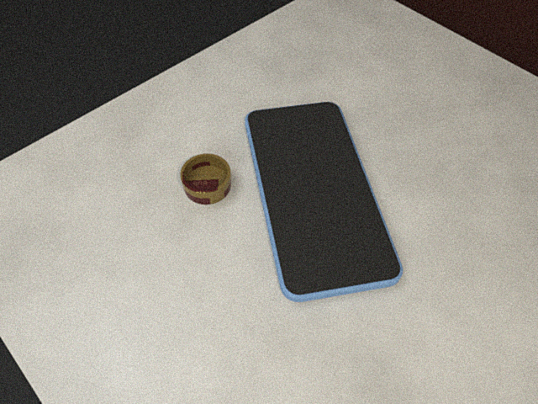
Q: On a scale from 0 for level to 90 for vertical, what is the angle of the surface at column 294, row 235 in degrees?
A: 0 degrees
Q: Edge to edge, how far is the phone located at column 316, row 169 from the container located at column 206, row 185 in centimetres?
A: 1.8 cm
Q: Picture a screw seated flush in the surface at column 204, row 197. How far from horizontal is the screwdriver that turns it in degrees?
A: 1 degree
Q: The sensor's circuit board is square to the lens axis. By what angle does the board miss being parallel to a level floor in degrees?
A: 34 degrees
